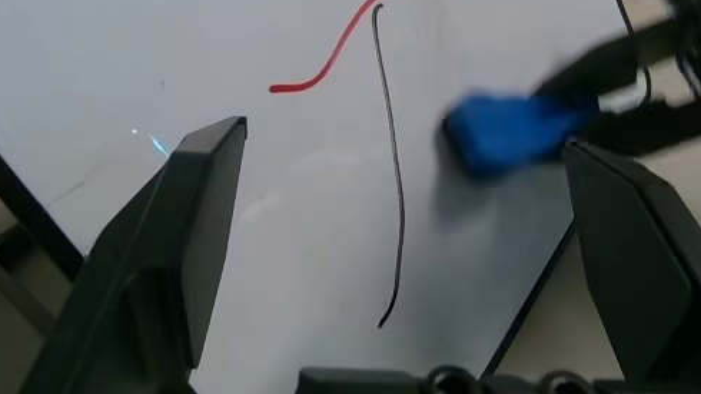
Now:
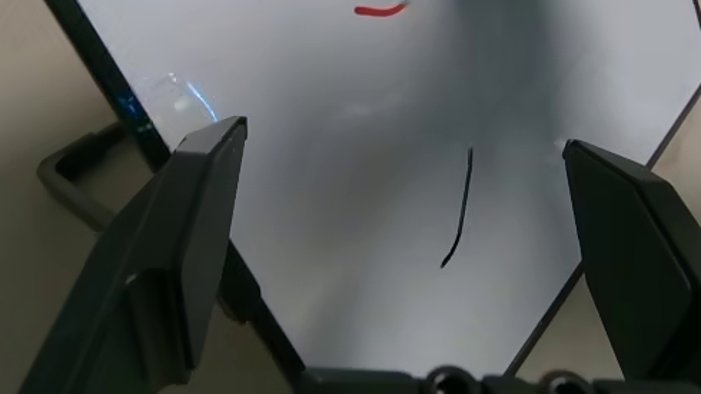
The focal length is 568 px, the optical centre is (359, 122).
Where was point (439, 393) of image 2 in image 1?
on the gripper
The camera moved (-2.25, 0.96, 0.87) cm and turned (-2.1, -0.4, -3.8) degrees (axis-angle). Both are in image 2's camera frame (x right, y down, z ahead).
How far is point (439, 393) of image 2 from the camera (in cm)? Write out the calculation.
Same point in image 1: it moves with the camera, so can't triangulate
Depth ~ 6.0 cm
